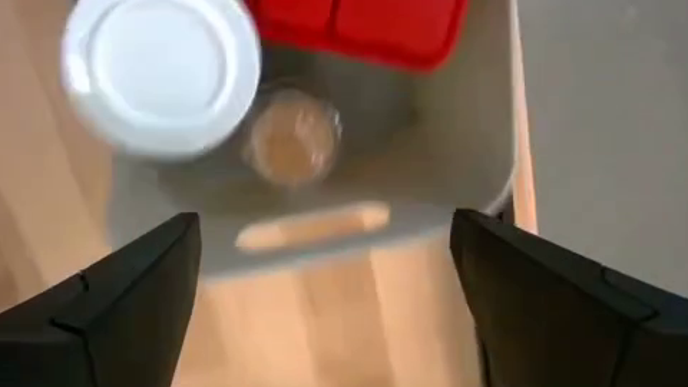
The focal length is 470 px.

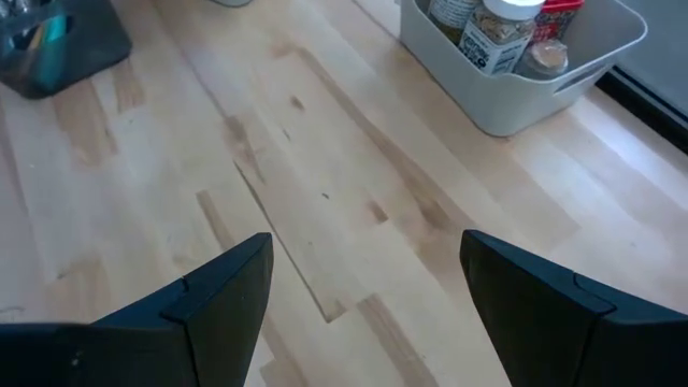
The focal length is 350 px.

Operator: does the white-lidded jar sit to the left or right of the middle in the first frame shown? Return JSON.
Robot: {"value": "left"}
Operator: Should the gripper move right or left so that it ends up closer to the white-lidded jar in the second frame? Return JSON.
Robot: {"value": "right"}
